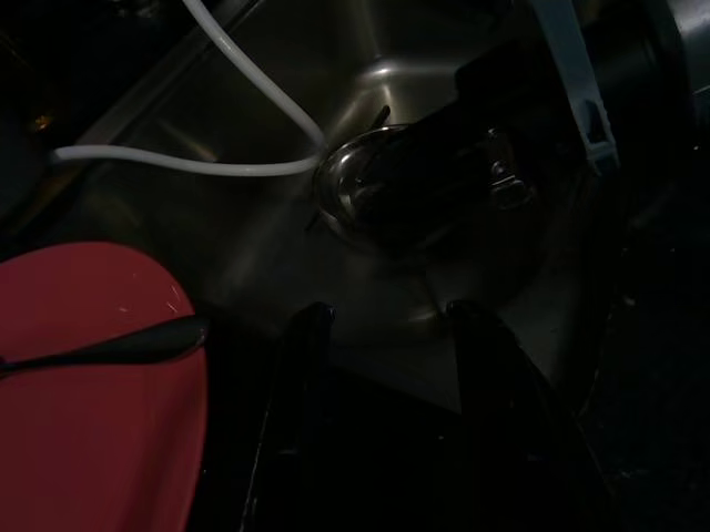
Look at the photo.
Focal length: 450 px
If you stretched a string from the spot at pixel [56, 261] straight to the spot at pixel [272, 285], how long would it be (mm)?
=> 264 mm.
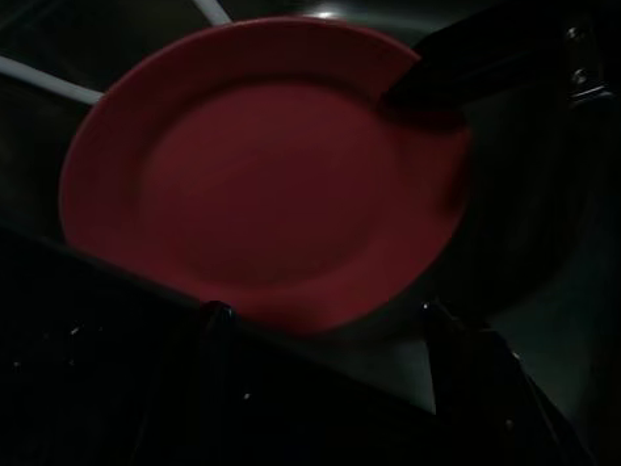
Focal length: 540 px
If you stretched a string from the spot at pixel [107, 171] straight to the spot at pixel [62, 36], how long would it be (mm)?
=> 195 mm.
